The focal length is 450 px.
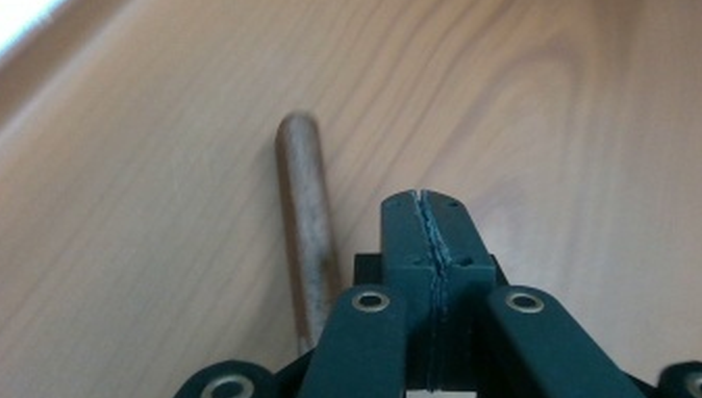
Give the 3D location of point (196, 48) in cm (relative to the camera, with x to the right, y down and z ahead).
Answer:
(-4.9, -4.8, 14.6)

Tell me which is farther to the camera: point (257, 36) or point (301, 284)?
point (257, 36)

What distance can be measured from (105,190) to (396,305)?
9.4 centimetres

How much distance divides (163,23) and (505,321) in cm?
13.9

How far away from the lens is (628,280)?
0.439ft

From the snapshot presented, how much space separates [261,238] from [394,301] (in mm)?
64

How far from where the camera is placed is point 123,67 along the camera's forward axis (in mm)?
140

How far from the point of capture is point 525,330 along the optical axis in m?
0.062

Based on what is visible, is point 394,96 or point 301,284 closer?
point 301,284

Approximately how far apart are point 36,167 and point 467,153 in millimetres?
123

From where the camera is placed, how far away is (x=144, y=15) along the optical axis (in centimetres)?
14.9

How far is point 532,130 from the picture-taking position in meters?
0.151

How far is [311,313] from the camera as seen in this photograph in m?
0.104

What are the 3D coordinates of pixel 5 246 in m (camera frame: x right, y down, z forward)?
(-0.085, 0.012, 0.115)

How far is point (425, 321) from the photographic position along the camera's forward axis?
7.6 centimetres

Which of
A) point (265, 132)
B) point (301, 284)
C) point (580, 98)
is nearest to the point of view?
point (301, 284)

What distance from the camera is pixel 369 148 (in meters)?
0.140

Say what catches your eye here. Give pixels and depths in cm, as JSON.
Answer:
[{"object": "brown wooden-handled utensil", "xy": [307, 232], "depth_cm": 12.1}]
